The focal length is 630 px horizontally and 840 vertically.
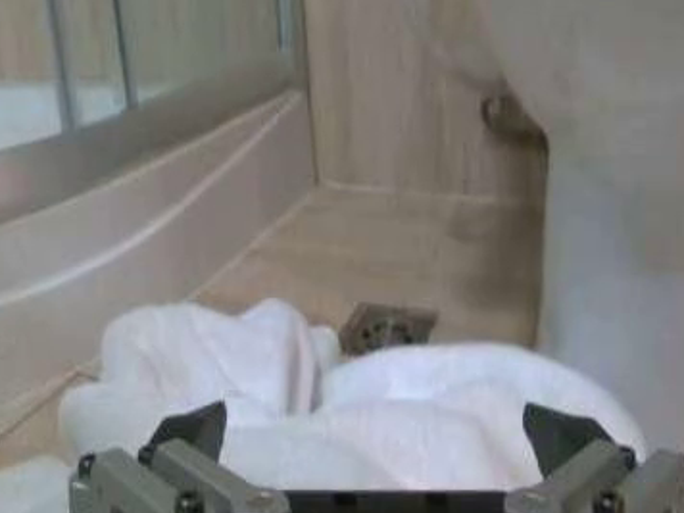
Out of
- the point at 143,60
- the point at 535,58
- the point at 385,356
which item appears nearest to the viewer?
the point at 535,58

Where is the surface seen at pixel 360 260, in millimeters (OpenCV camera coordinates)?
(28, 3, 905)

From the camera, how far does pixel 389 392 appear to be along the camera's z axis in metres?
0.491

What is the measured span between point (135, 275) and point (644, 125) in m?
0.594

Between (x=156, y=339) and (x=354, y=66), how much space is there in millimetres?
670

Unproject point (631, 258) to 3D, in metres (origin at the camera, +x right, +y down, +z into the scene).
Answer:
(0.180, 0.000, 0.388)

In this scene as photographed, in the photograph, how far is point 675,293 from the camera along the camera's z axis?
0.372 meters

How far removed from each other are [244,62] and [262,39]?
6.6 cm

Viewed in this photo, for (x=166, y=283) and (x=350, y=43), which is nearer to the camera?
(x=166, y=283)

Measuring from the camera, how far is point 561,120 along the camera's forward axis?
0.385 m

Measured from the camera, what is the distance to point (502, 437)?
40.4 centimetres

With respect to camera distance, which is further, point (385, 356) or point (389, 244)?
point (389, 244)

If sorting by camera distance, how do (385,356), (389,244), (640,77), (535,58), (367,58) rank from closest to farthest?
(640,77) → (535,58) → (385,356) → (389,244) → (367,58)

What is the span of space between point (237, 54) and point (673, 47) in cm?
76.1

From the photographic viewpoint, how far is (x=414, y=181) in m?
1.069

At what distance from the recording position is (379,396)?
49.0 cm

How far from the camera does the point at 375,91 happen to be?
105.2 cm

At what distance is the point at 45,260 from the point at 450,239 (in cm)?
54.6

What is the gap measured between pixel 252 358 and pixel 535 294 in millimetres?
442

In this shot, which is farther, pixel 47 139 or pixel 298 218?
pixel 298 218

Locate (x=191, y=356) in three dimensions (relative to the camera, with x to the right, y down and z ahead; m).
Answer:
(-0.112, 0.055, 0.470)

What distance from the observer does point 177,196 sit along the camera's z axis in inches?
31.78

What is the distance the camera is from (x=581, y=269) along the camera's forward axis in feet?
1.402
